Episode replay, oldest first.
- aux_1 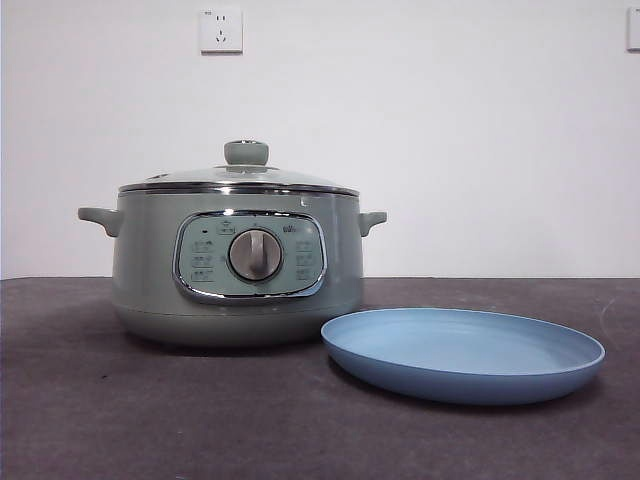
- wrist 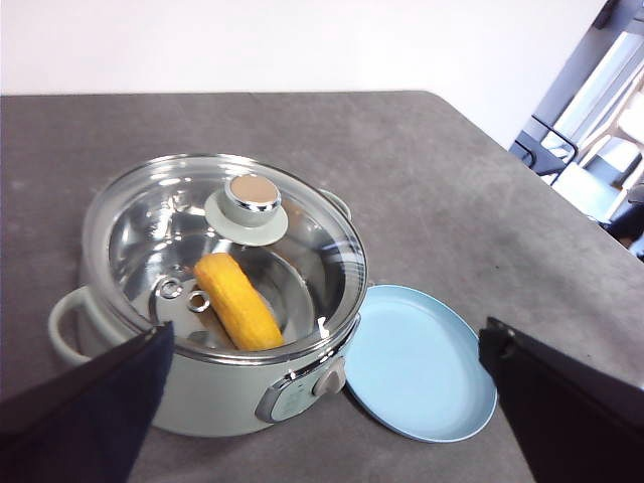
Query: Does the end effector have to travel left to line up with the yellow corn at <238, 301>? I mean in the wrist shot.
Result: Yes
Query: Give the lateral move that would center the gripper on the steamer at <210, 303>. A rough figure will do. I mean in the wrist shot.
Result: Left 11 cm
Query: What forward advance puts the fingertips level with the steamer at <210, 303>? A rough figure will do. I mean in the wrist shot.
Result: 27 cm
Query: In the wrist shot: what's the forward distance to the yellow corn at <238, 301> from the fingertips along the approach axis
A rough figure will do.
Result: 26 cm
